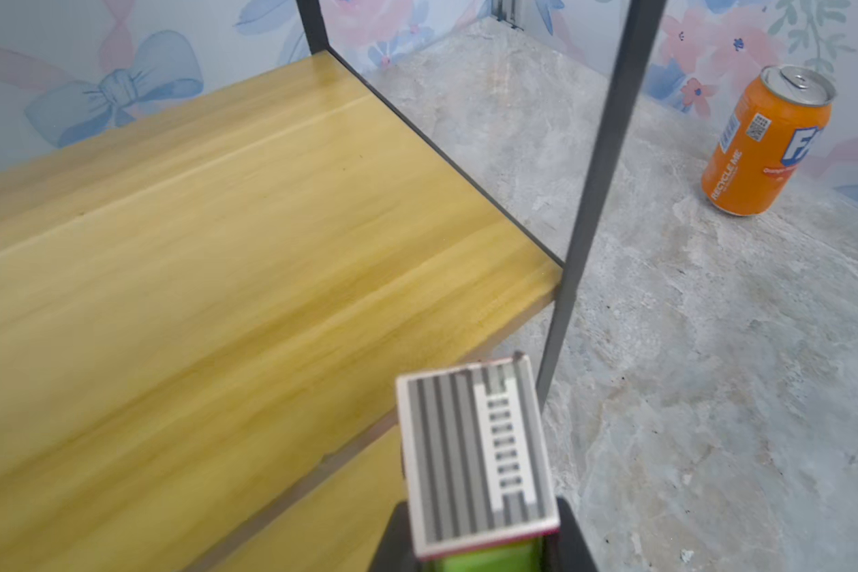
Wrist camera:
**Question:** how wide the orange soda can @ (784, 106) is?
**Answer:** 6.4cm.

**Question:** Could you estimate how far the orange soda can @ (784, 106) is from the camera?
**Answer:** 35.4cm.

